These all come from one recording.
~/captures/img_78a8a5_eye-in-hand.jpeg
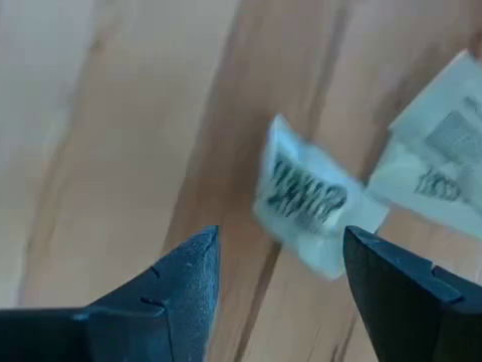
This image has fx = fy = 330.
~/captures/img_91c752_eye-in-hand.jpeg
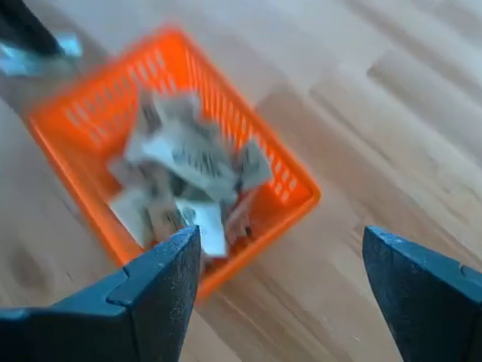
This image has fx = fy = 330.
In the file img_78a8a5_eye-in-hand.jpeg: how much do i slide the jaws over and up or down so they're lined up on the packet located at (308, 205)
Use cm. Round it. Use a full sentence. To aim the arm at the packet located at (308, 205), jog it 1 centimetre right and 1 centimetre up.
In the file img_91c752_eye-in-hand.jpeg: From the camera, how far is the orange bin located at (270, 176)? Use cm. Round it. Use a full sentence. The distance from the camera to the orange bin located at (270, 176) is 21 centimetres.
